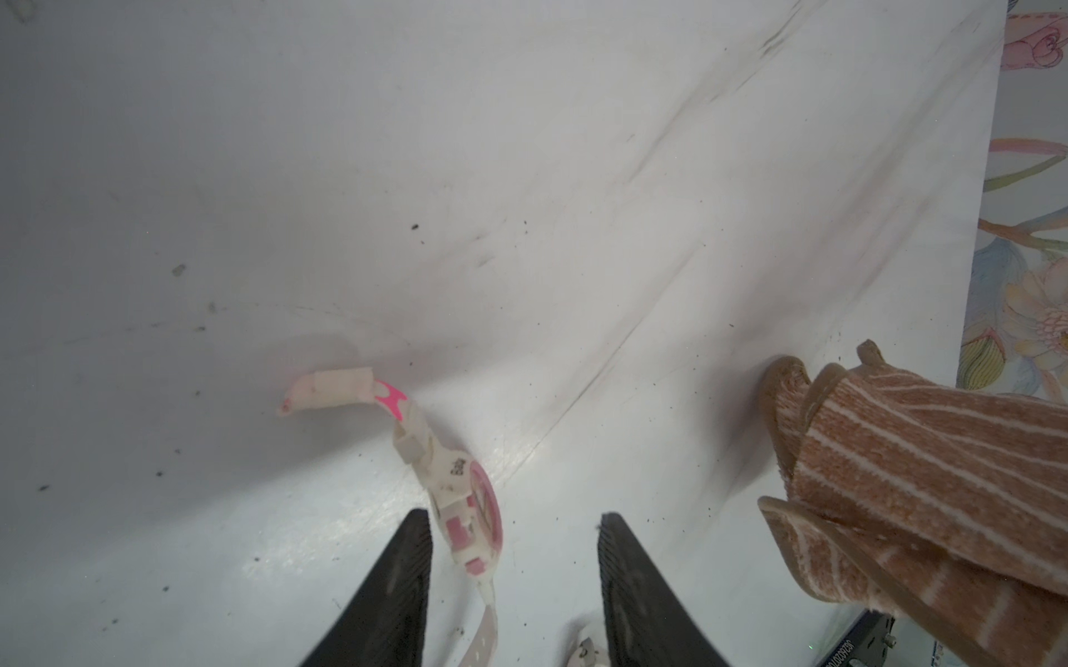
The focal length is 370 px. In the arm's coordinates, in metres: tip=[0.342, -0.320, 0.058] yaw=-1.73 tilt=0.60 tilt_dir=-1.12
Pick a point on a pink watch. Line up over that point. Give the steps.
Pink watch: at (471, 518)
Going straight down, the gripper lands at: (468, 461)
Error right in the image ≈ -0.009 m
Error up in the image ≈ -0.002 m
Image right, in the arm's axes = (cos(yaw), sin(yaw)) = (cos(-1.73), sin(-1.73)) = (-0.159, -0.987)
Image up, in the arm's axes = (-sin(yaw), cos(yaw)) = (0.987, -0.159)
Move = error right · image right + error up · image up = -0.009 · (-0.159, -0.987) + (-0.002) · (0.987, -0.159) = (-0.001, 0.009) m
New position = tip + move = (0.342, -0.320) + (-0.001, 0.009) = (0.341, -0.311) m
Length of the move = √((-0.001)² + 0.009²) = 0.009 m
Already lined up (within 0.02 m)? 0.009 < 0.02, so yes
